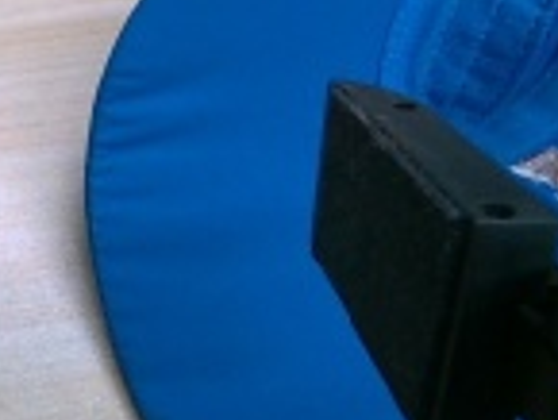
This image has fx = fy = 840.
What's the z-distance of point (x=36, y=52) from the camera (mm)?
It's about 192 millimetres away.
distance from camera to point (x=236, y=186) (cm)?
Roughly 17 centimetres from the viewpoint.
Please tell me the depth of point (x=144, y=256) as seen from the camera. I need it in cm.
Roughly 16 centimetres from the viewpoint.
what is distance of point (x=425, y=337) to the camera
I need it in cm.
Around 9 centimetres.
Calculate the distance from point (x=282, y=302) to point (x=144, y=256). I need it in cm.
Roughly 3 centimetres in a straight line.
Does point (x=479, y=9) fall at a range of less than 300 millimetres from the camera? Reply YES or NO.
YES
